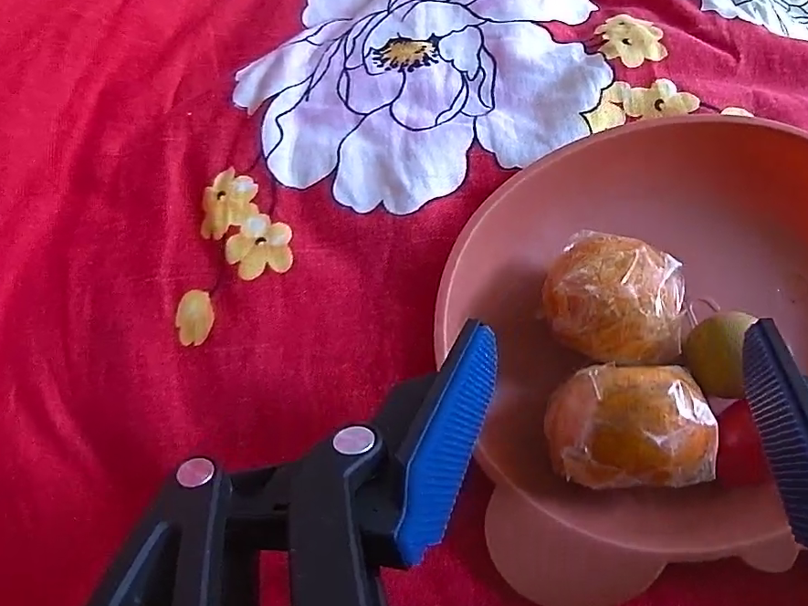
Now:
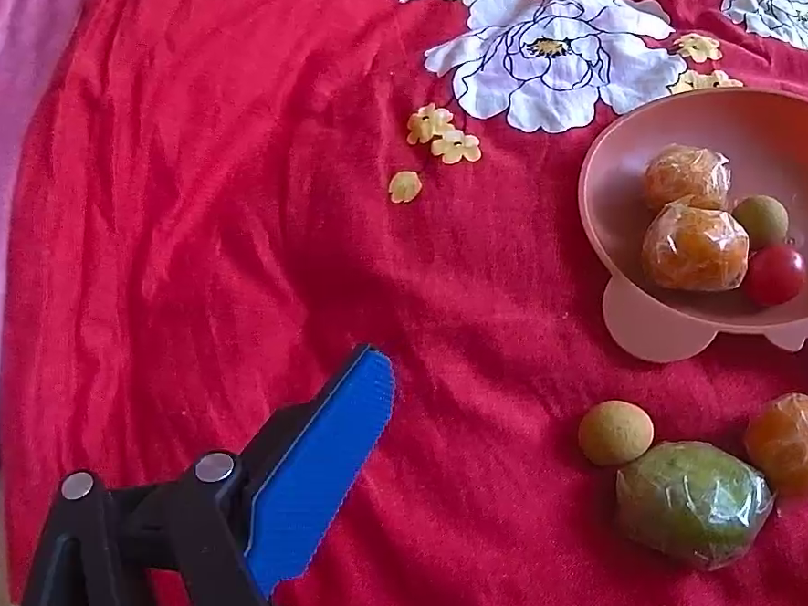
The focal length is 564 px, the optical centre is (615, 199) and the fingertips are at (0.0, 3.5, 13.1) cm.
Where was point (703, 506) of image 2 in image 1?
out of view
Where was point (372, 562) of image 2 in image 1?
out of view
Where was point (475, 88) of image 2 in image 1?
[293, 133]
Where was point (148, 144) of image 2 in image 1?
out of view
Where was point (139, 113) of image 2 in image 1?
out of view
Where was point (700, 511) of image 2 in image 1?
out of view
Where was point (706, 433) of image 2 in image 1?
out of view
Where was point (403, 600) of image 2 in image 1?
out of view
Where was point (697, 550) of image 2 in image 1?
out of view
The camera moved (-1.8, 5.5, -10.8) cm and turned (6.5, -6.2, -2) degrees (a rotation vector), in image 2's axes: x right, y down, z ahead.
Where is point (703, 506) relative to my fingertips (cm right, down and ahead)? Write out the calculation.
Match in image 1: out of view, so can't triangulate
Depth ~ 16.3 cm
Right of the camera ~ 2.9 cm
Down from the camera ~ 10.0 cm
Offset = (right, down, depth) - fingertips = (2.9, 10.0, 16.3) - (0.0, 3.5, 13.1) = (2.9, 6.5, 3.2) cm
If I closed now, would that point be between the fingertips? no
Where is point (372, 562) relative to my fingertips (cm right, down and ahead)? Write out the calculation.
Match in image 1: out of view, so can't triangulate
Depth ~ 15.1 cm
Right of the camera ~ -8.4 cm
Down from the camera ~ 12.5 cm
Offset = (right, down, depth) - fingertips = (-8.4, 12.5, 15.1) - (0.0, 3.5, 13.1) = (-8.4, 9.0, 2.0) cm
If I closed now, would that point be between the fingertips? no
